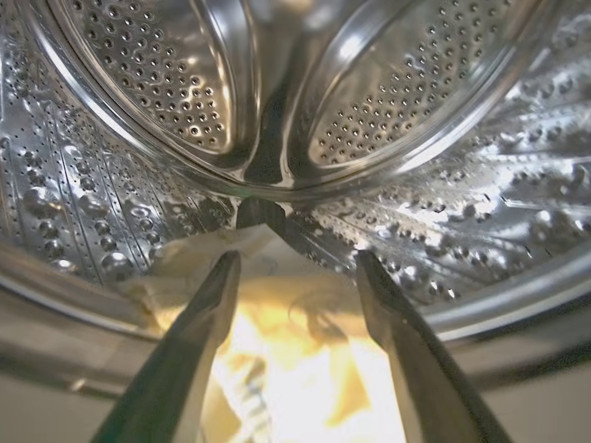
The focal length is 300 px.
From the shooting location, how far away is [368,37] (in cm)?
30.9

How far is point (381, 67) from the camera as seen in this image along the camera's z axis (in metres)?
0.32

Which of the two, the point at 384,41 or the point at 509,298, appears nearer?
the point at 509,298

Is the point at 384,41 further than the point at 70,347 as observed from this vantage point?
Yes

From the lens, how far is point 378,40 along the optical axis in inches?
12.26

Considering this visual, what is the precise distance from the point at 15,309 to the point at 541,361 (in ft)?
0.74

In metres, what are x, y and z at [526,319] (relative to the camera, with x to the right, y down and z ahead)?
(0.108, 0.046, 0.137)

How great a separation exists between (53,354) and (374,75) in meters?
0.35

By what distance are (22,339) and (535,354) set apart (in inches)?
8.62

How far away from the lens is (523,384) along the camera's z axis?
12.5 centimetres

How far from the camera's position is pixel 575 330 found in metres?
0.12

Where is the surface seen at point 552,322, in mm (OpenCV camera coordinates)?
(114, 45, 129)

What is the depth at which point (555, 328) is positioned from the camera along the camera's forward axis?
12.7cm

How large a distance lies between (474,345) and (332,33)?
0.30 meters

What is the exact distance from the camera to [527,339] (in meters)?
0.13

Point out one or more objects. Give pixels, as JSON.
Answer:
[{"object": "pale yellow garment", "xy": [288, 319]}]

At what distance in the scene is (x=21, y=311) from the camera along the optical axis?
12.7 centimetres
